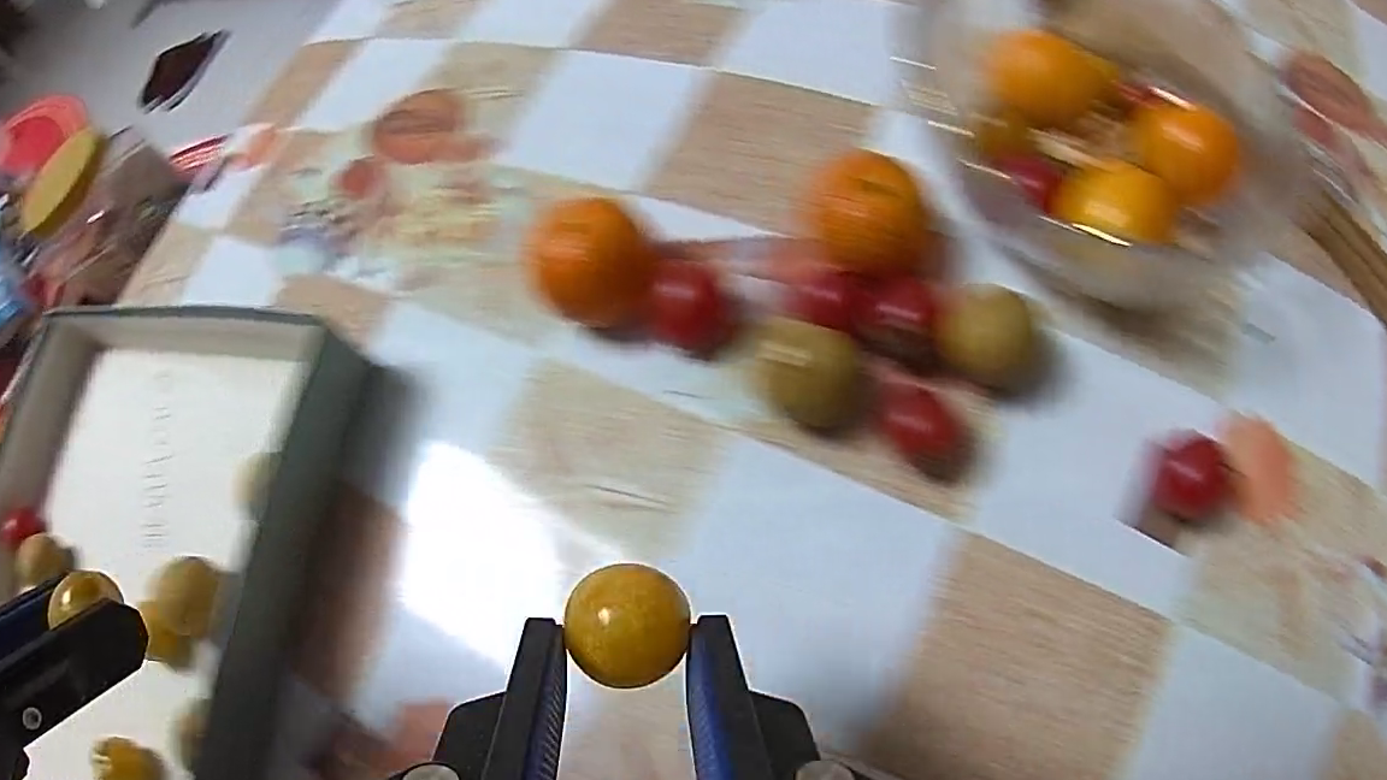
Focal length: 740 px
Measured from the camera, the closer of the checkered tablecloth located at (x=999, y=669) and the golden yellow fruit is the golden yellow fruit.
In reality, the golden yellow fruit is 2.1 cm wide.
The vector from the golden yellow fruit located at (x=627, y=625) to the checkered tablecloth has a length of 10.3 cm.
